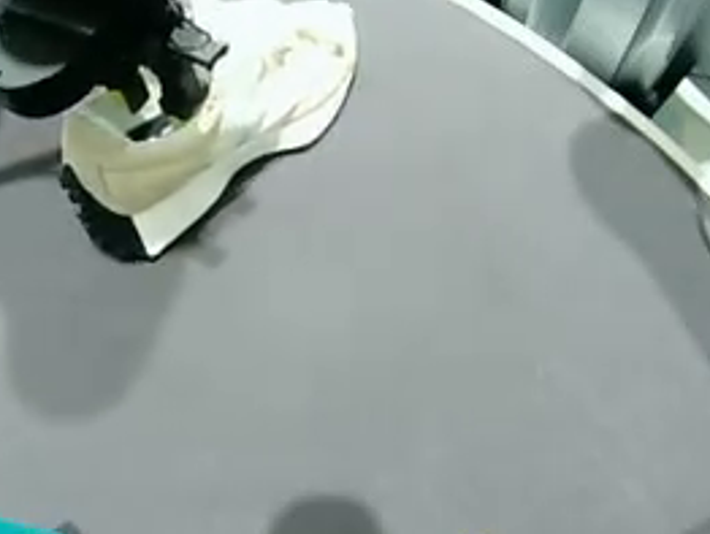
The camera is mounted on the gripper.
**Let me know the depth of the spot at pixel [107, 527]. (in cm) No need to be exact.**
30 cm

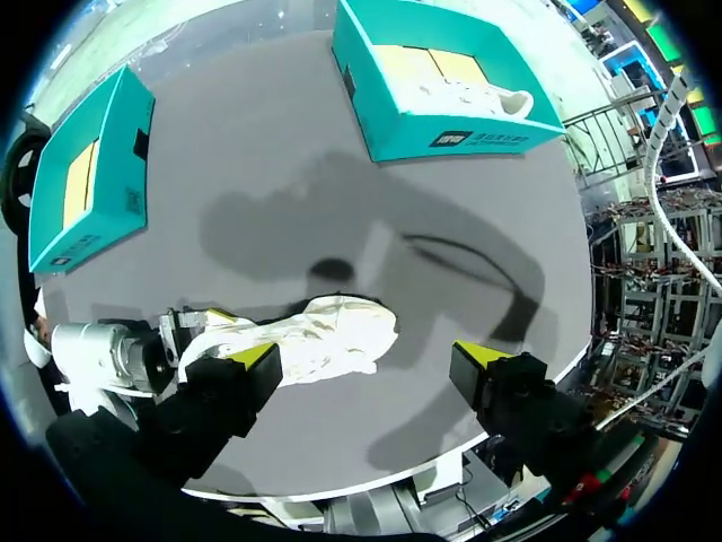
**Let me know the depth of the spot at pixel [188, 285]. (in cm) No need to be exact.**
29 cm

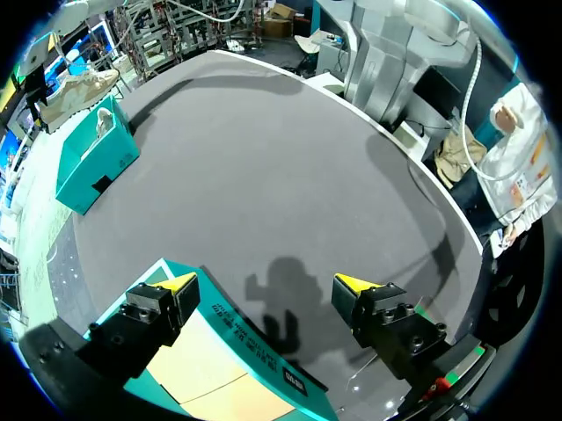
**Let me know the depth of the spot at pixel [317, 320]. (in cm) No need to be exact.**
30 cm

